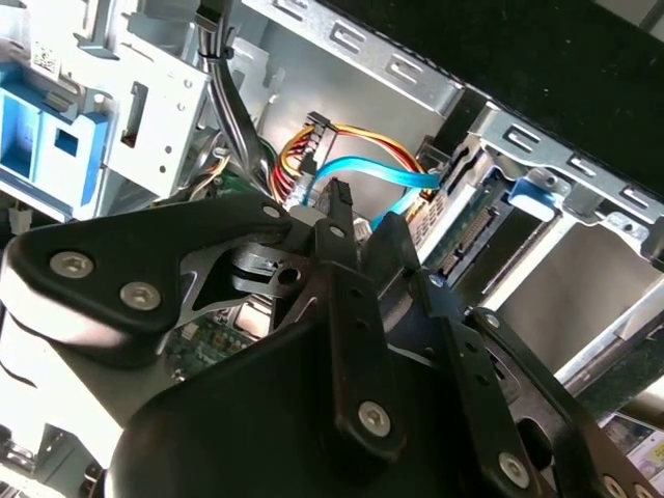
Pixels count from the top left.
Question: Camera-to-disk at x=532, y=194 range? Roughly is fine. Reply in plain English.
Answer: Somewhere near 155 millimeters.

Question: checking depth order, pixel x=584, y=30 or pixel x=25, y=113 nearer the camera? Reply in plain English.
Answer: The closer one is pixel x=584, y=30.

Question: Estimate the distance from the camera to pixel x=206, y=196. Roughly is fine. Reply in plain English.
Answer: 352 millimeters.

Question: Out of pixel x=647, y=444 and pixel x=329, y=222, which one is the farther away? Reply in plain English.
Answer: Pixel x=647, y=444.

Question: is pixel x=57, y=446 closer than 500 millimeters to the camera
Answer: yep

